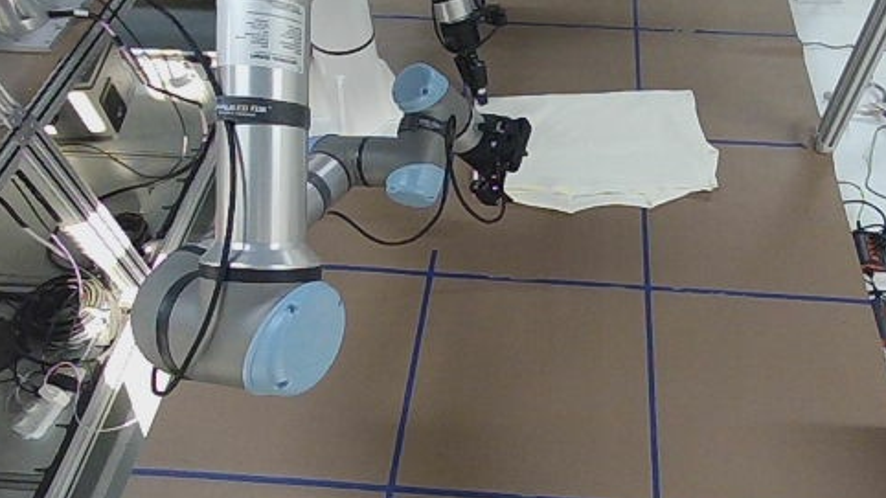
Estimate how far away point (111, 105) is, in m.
2.46
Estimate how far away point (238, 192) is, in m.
0.63
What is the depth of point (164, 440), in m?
1.06
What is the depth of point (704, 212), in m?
1.34
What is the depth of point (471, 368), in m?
1.14
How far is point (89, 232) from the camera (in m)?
1.82
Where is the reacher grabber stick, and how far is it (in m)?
(870, 107), 1.661 m
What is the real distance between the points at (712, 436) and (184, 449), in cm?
82.3
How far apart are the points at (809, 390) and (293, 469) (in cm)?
83.2
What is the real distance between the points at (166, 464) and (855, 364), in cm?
112.0
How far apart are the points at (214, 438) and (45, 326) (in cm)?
127.2
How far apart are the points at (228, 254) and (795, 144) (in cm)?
121.6
